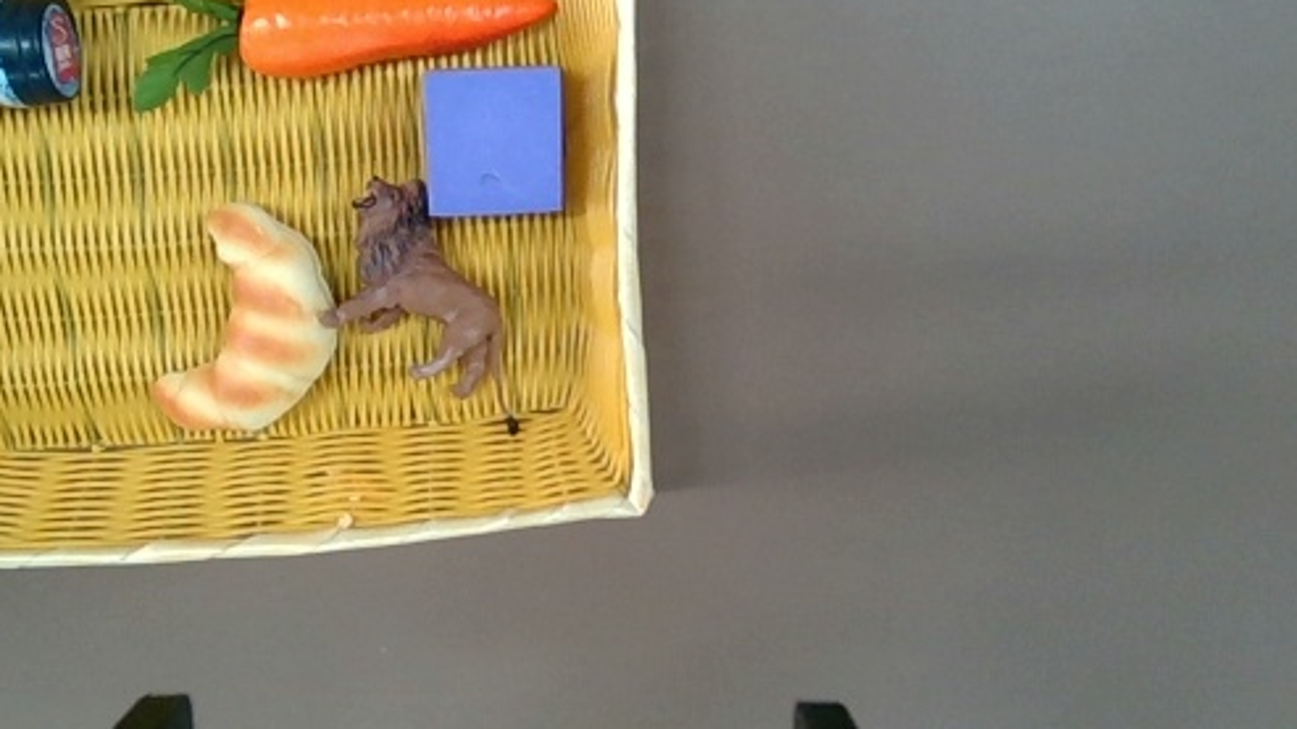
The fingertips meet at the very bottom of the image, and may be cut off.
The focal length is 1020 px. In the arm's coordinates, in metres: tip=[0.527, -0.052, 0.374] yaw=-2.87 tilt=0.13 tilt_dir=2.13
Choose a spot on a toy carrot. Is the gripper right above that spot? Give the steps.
Toy carrot: at (293, 27)
Going straight down, the gripper lands at: (515, 297)
Offset right in the image ≈ -0.095 m
Offset up in the image ≈ 0.130 m
Image right, in the arm's axes = (cos(yaw), sin(yaw)) = (cos(-2.87), sin(-2.87)) = (-0.963, -0.268)
Image up, in the arm's axes = (-sin(yaw), cos(yaw)) = (0.268, -0.963)
Move = offset right * image right + offset up * image up = -0.095 * (-0.963, -0.268) + 0.130 * (0.268, -0.963) = (0.126, -0.100) m
Target = tip + move = (0.527, -0.052) + (0.126, -0.100) = (0.653, -0.152) m
Distance to move = sqrt(0.126^2 + (-0.100)^2) = 0.161 m
Lined up (within 0.02 m)? 0.161 >= 0.02, so no
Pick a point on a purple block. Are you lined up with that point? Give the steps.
Purple block: at (493, 119)
Going straight down, the gripper lands at: (515, 297)
Offset right in the image ≈ -0.007 m
Offset up in the image ≈ 0.090 m
Image right, in the arm's axes = (cos(yaw), sin(yaw)) = (cos(-2.87), sin(-2.87)) = (-0.963, -0.268)
Image up, in the arm's axes = (-sin(yaw), cos(yaw)) = (0.268, -0.963)
Move = offset right * image right + offset up * image up = -0.007 * (-0.963, -0.268) + 0.090 * (0.268, -0.963) = (0.031, -0.085) m
Target = tip + move = (0.527, -0.052) + (0.031, -0.085) = (0.558, -0.137) m
Distance to move = sqrt(0.031^2 + (-0.085)^2) = 0.090 m
Lined up (within 0.02 m)? 0.090 >= 0.02, so no
